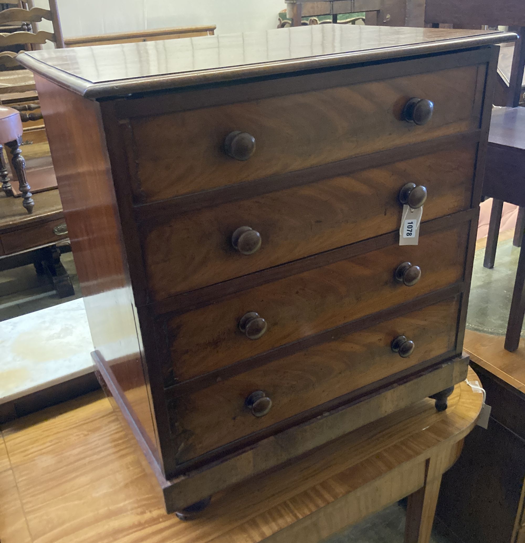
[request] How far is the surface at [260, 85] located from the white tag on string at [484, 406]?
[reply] It comes to 76.7 cm.
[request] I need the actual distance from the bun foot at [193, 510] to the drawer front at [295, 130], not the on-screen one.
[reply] That's roughly 55.9 cm.
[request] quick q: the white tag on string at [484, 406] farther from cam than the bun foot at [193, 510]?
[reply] yep
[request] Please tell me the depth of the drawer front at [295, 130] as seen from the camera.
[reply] Approximately 103.2 cm.
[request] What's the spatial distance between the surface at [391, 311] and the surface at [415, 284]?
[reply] roughly 5.5 cm
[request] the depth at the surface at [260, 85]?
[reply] I'd estimate 98.6 cm.
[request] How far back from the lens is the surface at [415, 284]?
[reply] The surface at [415, 284] sits about 123.6 cm away.
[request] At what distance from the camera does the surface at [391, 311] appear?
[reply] 123.1 cm or so.
